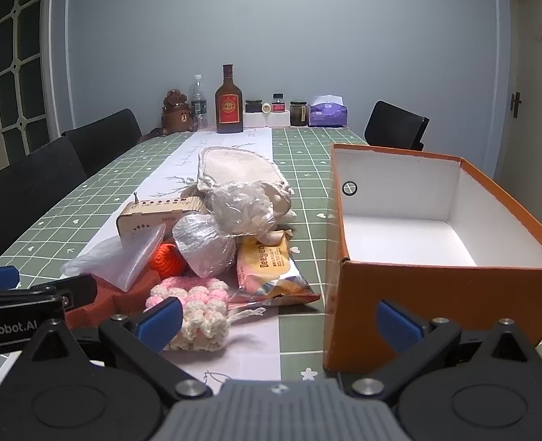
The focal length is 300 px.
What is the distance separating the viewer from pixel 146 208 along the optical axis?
0.342 metres

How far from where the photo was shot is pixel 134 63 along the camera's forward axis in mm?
1056

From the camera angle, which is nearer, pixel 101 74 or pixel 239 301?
pixel 239 301

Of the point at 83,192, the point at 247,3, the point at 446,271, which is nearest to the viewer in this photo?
the point at 446,271

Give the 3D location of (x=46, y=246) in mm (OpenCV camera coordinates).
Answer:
(-376, 40, 400)

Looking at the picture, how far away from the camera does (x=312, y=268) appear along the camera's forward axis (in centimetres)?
35.5

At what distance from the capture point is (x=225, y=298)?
0.271m

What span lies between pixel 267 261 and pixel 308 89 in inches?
39.91

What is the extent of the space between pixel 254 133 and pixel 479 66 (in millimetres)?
1117

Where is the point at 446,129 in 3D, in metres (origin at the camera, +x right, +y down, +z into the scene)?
(0.812, -0.432, 1.188)

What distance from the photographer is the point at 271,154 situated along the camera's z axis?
77.6 centimetres

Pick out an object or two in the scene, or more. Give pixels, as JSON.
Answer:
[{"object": "orange box", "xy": [442, 263]}]

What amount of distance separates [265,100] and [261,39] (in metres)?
0.260

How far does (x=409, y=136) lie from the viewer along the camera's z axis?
27.99 inches

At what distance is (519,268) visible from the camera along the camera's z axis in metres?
0.152

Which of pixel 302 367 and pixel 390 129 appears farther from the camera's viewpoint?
pixel 390 129

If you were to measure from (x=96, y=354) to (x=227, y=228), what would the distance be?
9.01 inches

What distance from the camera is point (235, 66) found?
1086 mm
